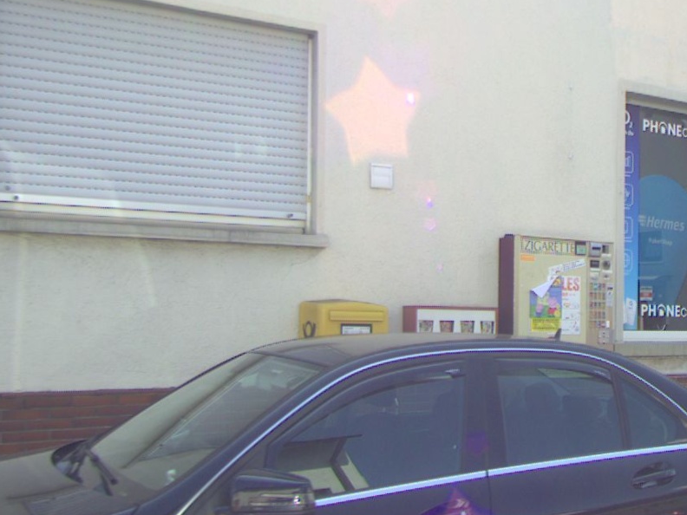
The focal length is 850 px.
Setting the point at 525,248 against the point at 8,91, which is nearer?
the point at 8,91

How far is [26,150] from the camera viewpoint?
534cm

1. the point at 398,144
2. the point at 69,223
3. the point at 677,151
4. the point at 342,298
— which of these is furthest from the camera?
the point at 677,151

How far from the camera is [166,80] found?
18.6ft

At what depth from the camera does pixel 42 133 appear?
5.36m

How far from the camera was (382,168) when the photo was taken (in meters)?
6.08

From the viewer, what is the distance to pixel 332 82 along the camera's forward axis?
598cm

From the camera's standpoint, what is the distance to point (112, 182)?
18.1 feet

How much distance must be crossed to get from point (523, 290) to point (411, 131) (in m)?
1.38

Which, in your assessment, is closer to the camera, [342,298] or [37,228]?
[37,228]

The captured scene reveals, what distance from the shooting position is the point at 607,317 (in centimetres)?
683

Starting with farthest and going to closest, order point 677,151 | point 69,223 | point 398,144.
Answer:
point 677,151
point 398,144
point 69,223

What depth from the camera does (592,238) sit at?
6.51m

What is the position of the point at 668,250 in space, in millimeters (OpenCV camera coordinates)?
(3078, -75, 7798)

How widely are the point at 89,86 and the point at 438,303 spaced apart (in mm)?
2603

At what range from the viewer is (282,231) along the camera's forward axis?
5.74m

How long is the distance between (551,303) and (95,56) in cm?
348

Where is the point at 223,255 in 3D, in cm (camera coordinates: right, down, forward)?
(-76, -1, 566)

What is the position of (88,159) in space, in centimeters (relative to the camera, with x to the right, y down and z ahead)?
(-153, -57, 547)

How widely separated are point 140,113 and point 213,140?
1.56 ft

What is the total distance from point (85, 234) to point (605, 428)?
342cm

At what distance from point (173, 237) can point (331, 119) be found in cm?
134

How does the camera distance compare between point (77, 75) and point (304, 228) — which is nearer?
point (77, 75)
